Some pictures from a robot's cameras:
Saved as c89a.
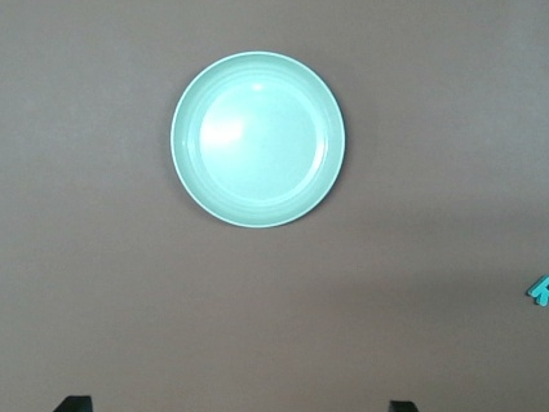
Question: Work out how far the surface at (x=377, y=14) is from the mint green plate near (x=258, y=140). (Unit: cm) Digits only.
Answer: 19.9

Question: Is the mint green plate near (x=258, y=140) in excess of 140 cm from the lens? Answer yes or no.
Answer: no

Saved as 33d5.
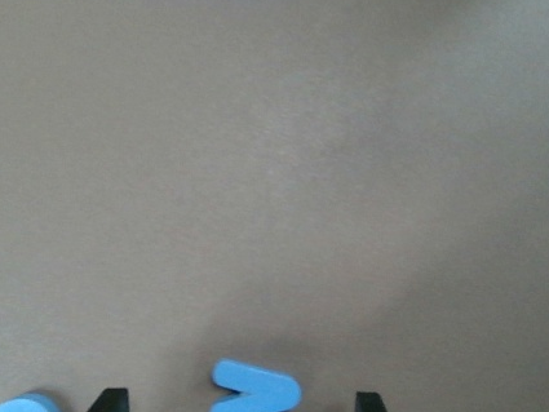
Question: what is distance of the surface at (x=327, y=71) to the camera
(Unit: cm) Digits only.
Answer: 19.7

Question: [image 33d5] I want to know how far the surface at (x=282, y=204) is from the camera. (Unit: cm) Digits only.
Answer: 18.8

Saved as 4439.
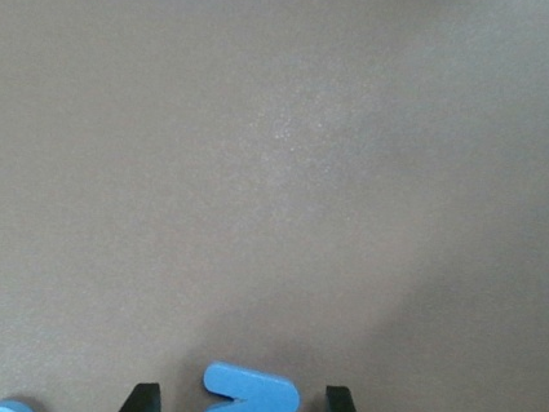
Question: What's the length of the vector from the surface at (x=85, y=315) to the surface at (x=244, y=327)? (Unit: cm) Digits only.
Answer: 5.3

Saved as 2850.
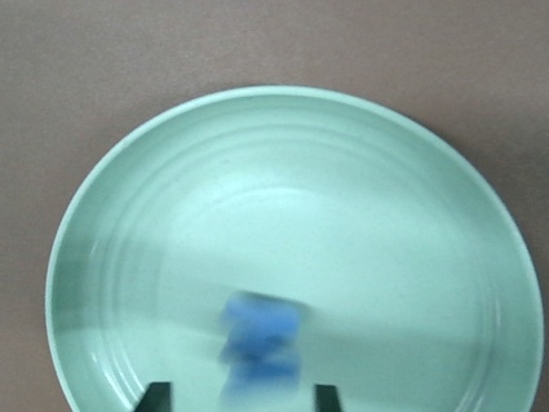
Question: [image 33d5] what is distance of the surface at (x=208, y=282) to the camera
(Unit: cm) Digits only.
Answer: 18.2

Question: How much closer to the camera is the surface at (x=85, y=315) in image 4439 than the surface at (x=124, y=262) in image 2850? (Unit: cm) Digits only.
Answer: 5.3

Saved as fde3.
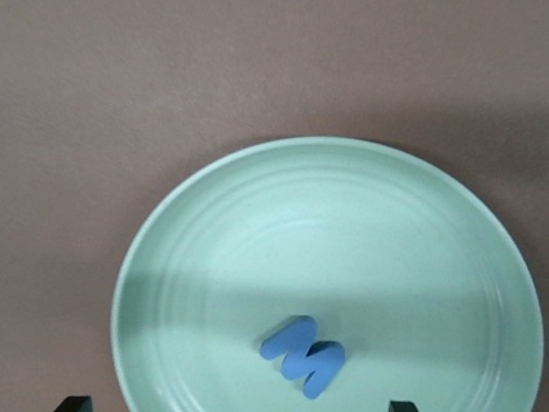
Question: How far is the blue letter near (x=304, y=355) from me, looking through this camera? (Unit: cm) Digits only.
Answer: 24.7

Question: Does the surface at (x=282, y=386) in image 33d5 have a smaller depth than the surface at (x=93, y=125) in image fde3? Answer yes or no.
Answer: yes

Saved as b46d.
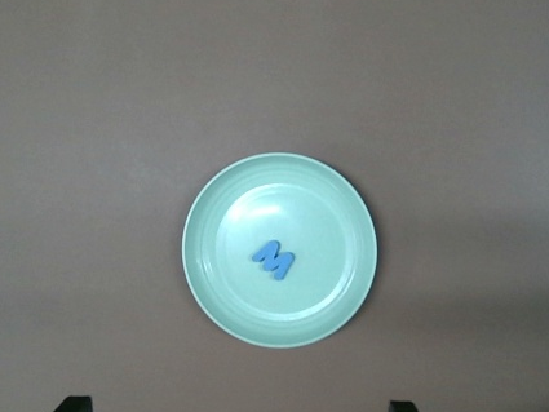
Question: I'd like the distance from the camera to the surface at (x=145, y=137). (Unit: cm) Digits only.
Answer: 55.0

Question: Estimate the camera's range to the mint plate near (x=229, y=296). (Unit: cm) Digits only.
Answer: 53.1

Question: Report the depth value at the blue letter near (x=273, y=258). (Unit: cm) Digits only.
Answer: 52.4

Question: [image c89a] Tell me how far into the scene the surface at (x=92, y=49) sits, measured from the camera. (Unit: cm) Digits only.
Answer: 59.8

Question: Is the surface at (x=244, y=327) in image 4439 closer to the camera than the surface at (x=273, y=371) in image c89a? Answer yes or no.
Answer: yes

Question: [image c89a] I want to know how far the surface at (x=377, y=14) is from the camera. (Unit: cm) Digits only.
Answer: 59.2

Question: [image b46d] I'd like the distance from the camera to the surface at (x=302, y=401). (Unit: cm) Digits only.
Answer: 53.2

